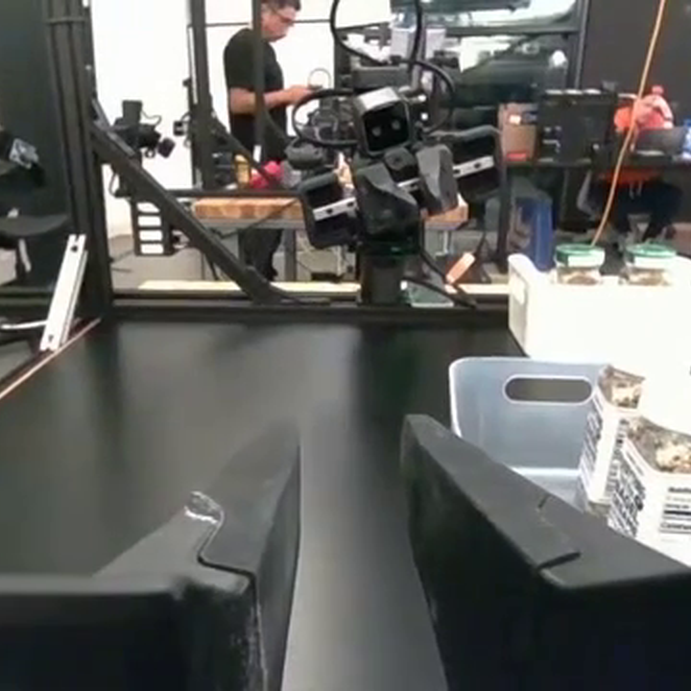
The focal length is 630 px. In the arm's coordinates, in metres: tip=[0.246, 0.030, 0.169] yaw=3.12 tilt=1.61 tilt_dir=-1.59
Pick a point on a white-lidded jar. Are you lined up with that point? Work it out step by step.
White-lidded jar: at (684, 463)
Where the gripper would land, going straight down: below the picture
Error right in the picture ≈ 0.163 m
Error up in the picture ≈ 0.156 m
Picture right, in the arm's axes = (cos(yaw), sin(yaw)) = (cos(3.12), sin(3.12)) = (-1.000, 0.022)
Picture up, in the arm's axes = (-sin(yaw), cos(yaw)) = (-0.022, -1.000)
Move = error right × picture right + error up × picture up = 0.163 × (-1.000, 0.022) + 0.156 × (-0.022, -1.000) = (-0.166, -0.152) m
Goal = tip + move = (0.246, 0.030) + (-0.166, -0.152) = (0.080, -0.122) m
Distance to move = √((-0.166)² + (-0.152)²) = 0.225 m
Lined up (within 0.02 m)? 0.225 ≥ 0.02, so no
